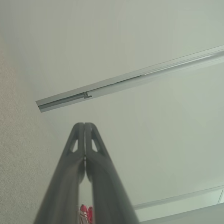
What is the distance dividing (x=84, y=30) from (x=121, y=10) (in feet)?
0.496

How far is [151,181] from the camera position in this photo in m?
1.184

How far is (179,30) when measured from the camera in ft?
2.448

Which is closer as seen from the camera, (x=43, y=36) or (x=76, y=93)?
(x=43, y=36)

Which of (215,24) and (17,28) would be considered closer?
(17,28)

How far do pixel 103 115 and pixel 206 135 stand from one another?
1.925ft

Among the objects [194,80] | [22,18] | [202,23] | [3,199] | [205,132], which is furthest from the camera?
[205,132]

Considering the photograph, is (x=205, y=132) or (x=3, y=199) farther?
(x=205, y=132)

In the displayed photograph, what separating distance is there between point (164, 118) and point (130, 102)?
20.7 centimetres

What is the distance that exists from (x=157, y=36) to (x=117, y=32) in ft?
0.516

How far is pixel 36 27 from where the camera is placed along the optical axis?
0.627m

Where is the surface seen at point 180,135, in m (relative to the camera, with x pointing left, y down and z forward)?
(-0.365, 0.127, 1.027)

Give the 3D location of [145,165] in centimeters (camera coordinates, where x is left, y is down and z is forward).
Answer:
(-19.6, 31.5, 110.1)

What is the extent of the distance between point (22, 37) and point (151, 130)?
2.412 ft

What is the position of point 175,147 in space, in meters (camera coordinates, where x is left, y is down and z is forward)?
(-0.351, 0.199, 1.065)

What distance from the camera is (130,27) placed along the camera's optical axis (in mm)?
703

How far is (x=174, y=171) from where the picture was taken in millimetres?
1165

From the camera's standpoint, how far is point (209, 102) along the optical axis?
0.941 metres

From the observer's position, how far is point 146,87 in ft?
2.793

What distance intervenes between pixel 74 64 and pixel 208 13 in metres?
0.543

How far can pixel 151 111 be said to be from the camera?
3.025 ft

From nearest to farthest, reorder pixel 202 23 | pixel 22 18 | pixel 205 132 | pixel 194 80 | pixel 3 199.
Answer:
pixel 3 199 < pixel 22 18 < pixel 202 23 < pixel 194 80 < pixel 205 132

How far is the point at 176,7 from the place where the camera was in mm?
696
